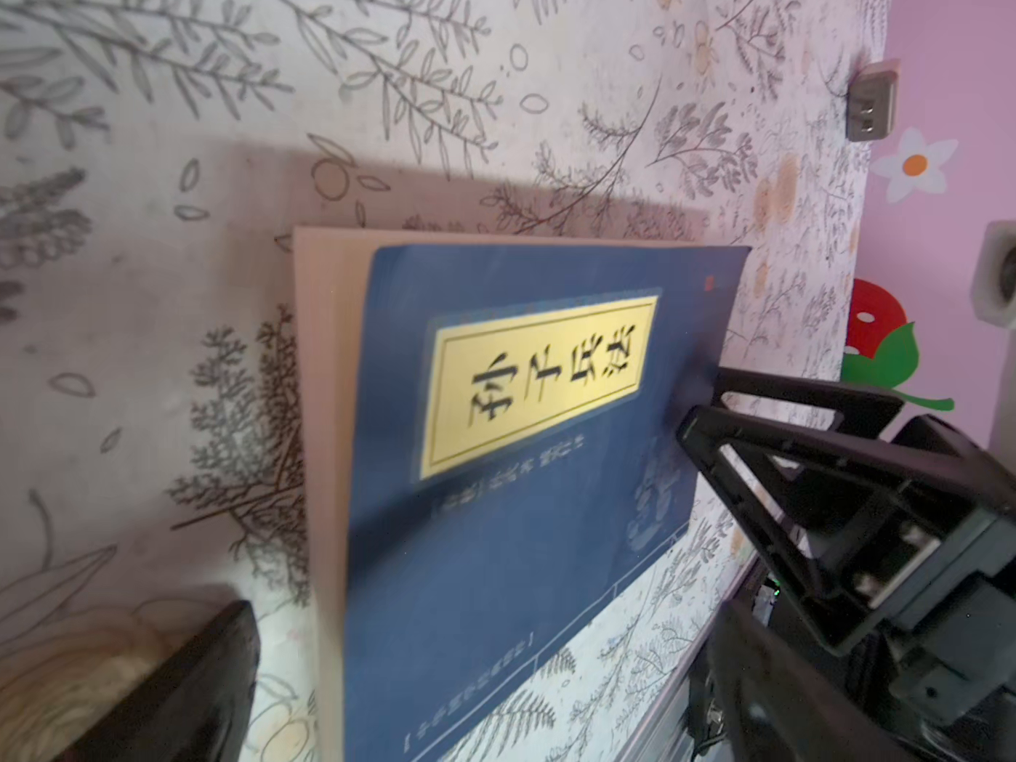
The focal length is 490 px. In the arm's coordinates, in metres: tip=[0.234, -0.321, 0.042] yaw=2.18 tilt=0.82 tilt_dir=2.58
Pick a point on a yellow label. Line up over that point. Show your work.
Yellow label: pixel (523, 373)
Spot straight below the gripper: (420, 584)
Offset right in the image ~ 0.027 m
Offset up in the image ~ 0.041 m
Image right, in the arm's axes = (cos(yaw), sin(yaw)) = (cos(2.18), sin(2.18)) = (-0.572, 0.820)
Image up, in the arm's axes = (-sin(yaw), cos(yaw)) = (-0.820, -0.572)
Move = offset right * image right + offset up * image up = 0.027 * (-0.572, 0.820) + 0.041 * (-0.820, -0.572) = (-0.049, -0.001) m
Target = tip + move = (0.234, -0.321) + (-0.049, -0.001) = (0.185, -0.322) m
Distance to move = sqrt((-0.049)**2 + (-0.001)**2) = 0.049 m
Lined up already (within 0.02 m)? 0.049 >= 0.02, so no
